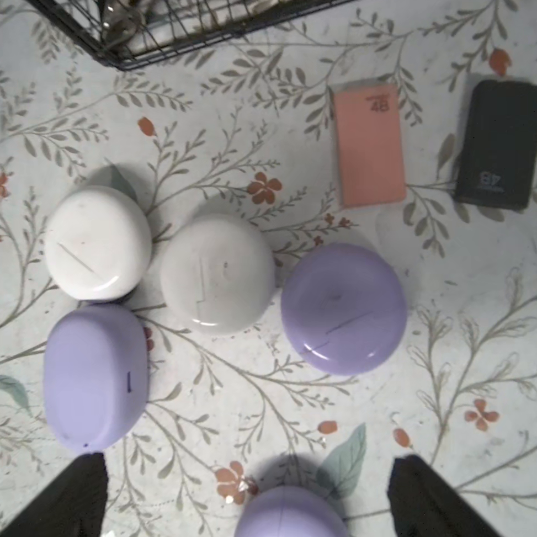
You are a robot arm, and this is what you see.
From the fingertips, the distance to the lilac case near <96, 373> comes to 87 mm.
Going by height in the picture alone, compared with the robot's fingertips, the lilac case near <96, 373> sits higher.
